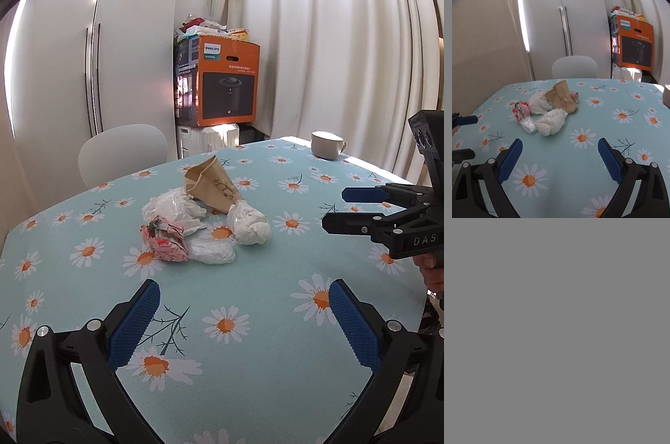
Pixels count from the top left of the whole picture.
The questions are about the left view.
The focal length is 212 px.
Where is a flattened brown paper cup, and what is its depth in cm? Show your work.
Location: (214, 190)
Opposite edges: (196, 198), (229, 177)
Apparent span = √((229 − 196)² + (198 − 177)²) = 39 px
Physical span ≈ 5.8 cm
Distance from the camera = focal length × physical span / apparent span = 212 × 5.8 / 39 = 31.5 cm
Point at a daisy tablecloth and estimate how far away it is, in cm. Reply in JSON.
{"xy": [278, 328], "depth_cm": 17.6}
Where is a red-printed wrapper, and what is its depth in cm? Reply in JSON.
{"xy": [165, 239], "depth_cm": 22.1}
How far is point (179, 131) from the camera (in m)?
1.212
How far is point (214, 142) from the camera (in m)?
1.117
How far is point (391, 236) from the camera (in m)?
0.115
